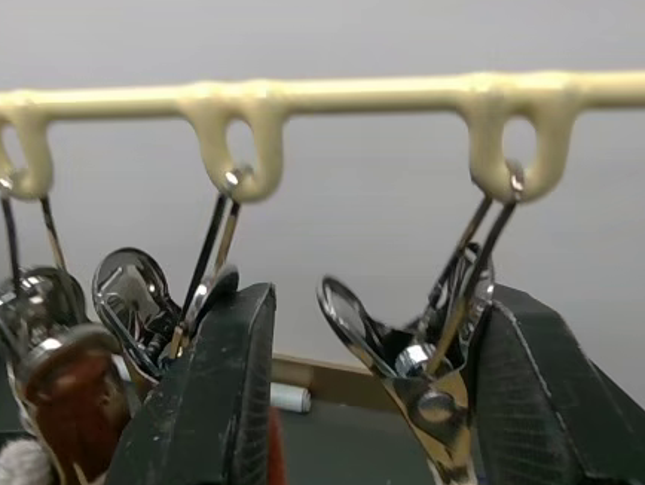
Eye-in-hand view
At what distance from the camera does the spot at pixel (546, 183) appear?
=> Approx. 9.8 centimetres.
distance camera the spot at pixel (118, 381)
=> Approx. 10.9 centimetres.
What's the camera depth reading for the spot at pixel (52, 448)?
=> Approx. 10.2 centimetres.
Compute the depth of the spot at pixel (55, 351) in camera coordinates.
=> Approx. 9.8 centimetres.
